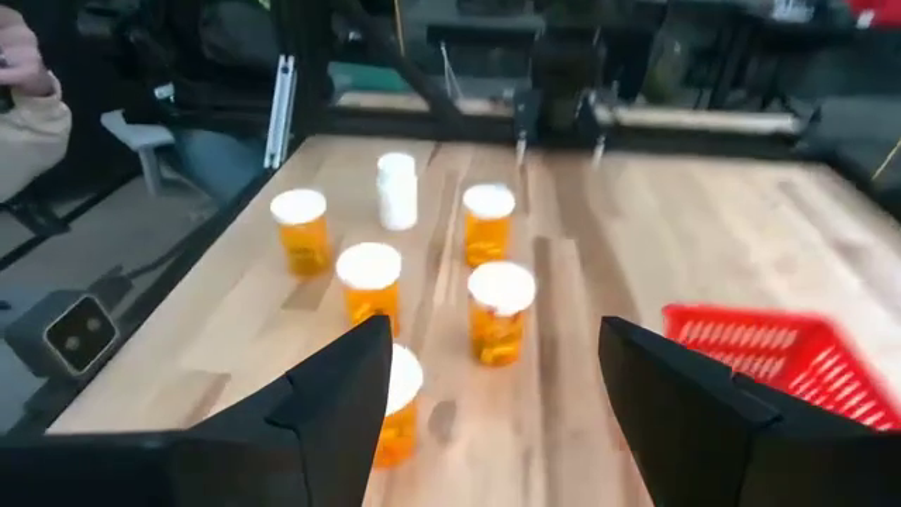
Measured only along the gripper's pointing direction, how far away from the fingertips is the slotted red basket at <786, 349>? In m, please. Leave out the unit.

0.177

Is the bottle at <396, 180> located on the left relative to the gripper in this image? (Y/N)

Y.

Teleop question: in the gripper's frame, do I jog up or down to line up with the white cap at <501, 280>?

down

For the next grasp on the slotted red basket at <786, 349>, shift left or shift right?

right

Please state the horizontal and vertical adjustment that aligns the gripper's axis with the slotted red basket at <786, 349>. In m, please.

0.217 right, then 0.116 down

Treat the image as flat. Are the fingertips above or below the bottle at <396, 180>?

Below.

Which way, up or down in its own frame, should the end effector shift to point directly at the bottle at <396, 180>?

down

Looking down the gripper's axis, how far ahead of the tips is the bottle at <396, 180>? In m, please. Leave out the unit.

0.345

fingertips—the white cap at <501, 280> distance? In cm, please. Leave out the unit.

20.8

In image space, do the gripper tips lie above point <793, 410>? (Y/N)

Y.

